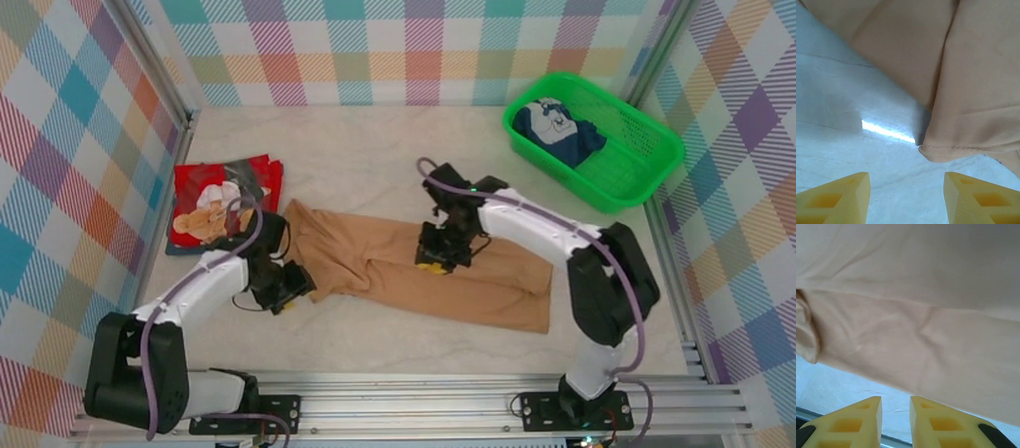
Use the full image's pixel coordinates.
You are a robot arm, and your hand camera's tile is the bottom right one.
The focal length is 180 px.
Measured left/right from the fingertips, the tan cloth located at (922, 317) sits 2 cm to the right.
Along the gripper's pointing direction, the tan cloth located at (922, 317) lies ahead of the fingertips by 7 cm.
